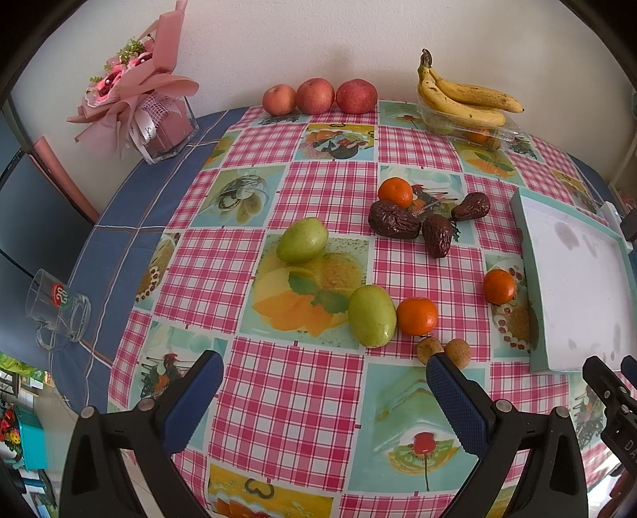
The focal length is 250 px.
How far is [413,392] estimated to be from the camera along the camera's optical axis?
180mm

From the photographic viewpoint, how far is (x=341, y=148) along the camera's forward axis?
32.0 cm

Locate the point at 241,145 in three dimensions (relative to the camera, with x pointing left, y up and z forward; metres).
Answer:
(0.142, 0.234, 0.361)

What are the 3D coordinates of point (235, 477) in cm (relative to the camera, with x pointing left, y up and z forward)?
(7.6, -17.2, 15.3)

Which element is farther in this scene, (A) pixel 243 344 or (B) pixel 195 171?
(B) pixel 195 171

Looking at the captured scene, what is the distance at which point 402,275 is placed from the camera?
22.9 centimetres

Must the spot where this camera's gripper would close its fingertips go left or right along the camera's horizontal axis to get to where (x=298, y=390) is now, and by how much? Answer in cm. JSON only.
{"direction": "left", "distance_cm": 2.0}

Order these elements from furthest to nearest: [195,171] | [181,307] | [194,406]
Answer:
[195,171]
[181,307]
[194,406]

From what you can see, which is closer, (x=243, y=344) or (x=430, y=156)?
(x=243, y=344)

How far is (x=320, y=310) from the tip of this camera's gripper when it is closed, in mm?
93

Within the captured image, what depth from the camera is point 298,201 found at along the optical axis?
0.287 meters

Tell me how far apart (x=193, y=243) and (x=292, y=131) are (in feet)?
0.817

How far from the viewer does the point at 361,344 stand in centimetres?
20.4

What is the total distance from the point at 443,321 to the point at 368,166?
219 mm

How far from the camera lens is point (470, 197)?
0.761 feet

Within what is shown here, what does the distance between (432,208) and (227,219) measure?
0.254m

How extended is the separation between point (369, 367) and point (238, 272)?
6.41 inches

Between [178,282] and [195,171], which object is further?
[195,171]

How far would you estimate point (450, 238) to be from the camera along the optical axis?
217 millimetres

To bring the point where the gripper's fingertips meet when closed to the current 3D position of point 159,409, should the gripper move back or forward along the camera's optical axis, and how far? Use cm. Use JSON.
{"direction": "back", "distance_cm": 7.1}

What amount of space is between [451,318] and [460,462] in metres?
0.136

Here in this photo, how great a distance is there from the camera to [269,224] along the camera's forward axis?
0.275 metres

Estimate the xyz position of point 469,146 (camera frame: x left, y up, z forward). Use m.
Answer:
(-0.246, 0.223, 0.309)

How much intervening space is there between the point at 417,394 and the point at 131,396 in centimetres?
30.1

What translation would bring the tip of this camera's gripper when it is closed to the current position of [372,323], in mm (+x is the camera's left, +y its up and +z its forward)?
(-38, 2, 50)

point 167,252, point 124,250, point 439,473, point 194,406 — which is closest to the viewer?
point 194,406

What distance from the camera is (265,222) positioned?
0.911 feet
